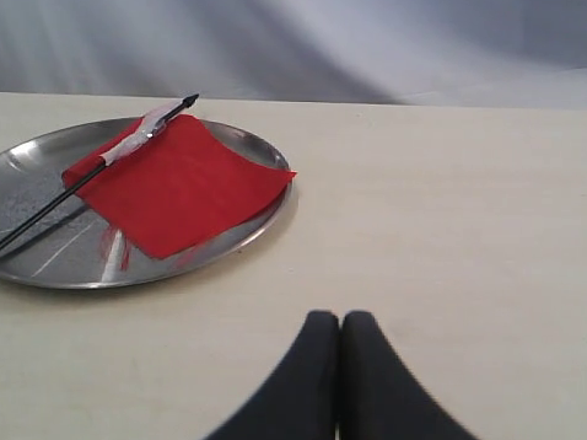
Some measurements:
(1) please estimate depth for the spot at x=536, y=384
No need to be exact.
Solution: Around 34 centimeters
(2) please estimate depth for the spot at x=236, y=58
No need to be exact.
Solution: Around 112 centimeters
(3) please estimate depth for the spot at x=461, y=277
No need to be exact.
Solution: Around 42 centimeters
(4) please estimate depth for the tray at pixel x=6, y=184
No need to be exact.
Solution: Around 52 centimeters
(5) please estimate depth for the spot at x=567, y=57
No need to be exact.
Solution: Around 103 centimeters
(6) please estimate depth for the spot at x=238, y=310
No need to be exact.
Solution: Around 39 centimeters
